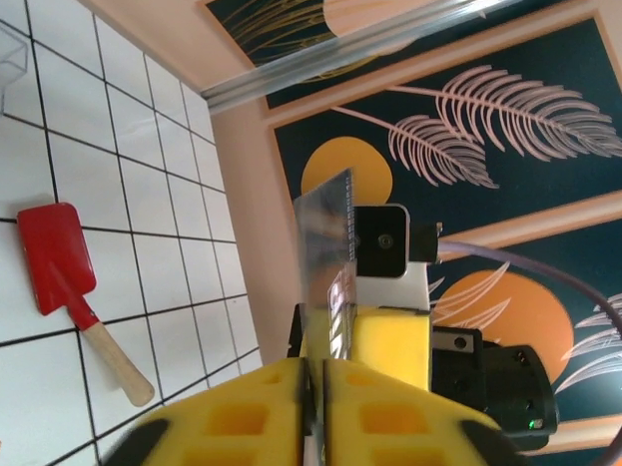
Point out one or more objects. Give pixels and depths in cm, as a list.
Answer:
- red spatula (56, 270): 34.6 cm
- card (324, 240): 8.7 cm

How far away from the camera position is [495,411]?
242 millimetres

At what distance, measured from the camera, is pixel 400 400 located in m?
0.07

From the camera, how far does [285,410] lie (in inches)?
2.60

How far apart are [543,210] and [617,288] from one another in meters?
0.17

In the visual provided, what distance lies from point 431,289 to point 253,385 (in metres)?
0.69

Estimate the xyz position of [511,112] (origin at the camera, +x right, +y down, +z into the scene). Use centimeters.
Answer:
(36.1, -21.7, 70.7)

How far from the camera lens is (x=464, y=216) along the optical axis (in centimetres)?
71.6

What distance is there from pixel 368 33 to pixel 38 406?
0.77 metres

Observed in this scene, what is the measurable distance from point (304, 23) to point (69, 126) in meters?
0.46

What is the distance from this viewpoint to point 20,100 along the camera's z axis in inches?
14.45

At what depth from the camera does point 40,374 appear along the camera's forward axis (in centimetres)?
31.7

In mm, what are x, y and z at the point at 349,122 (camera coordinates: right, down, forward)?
(78, -221, 788)

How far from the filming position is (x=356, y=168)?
77.7cm

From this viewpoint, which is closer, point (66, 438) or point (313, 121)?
point (66, 438)

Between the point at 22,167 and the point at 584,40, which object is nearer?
the point at 22,167

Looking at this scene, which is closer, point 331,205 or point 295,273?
point 331,205

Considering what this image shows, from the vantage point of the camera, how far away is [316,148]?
2.625ft
